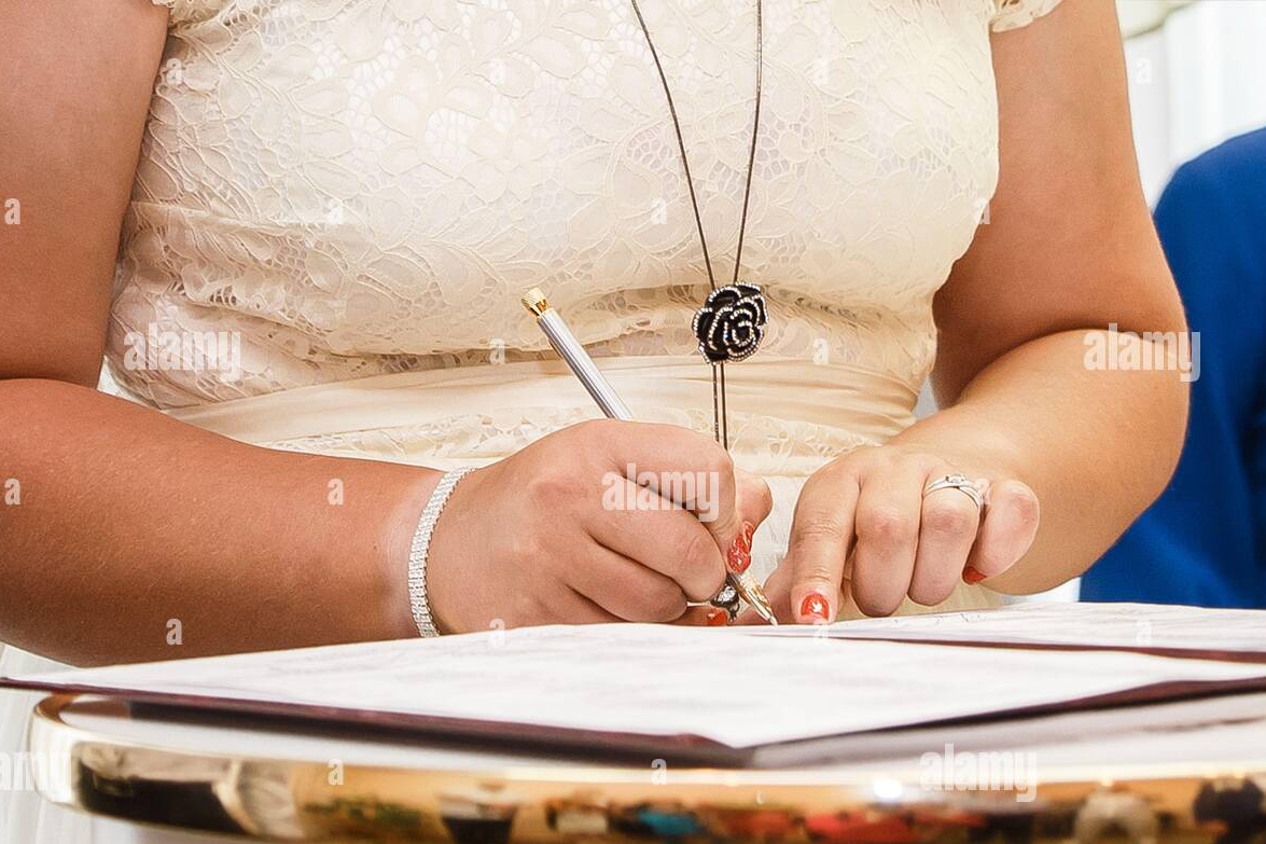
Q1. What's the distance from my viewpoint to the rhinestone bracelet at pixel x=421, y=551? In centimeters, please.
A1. Roughly 61.1 centimeters.

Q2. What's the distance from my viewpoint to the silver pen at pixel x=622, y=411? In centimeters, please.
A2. Roughly 67.0 centimeters.

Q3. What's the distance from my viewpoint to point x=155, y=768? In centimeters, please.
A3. Roughly 40.5 centimeters.

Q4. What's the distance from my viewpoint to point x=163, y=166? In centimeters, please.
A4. Roughly 71.6 centimeters.

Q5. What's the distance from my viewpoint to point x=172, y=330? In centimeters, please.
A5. Roughly 74.2 centimeters.

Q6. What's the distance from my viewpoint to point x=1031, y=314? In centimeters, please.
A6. Roughly 88.3 centimeters.

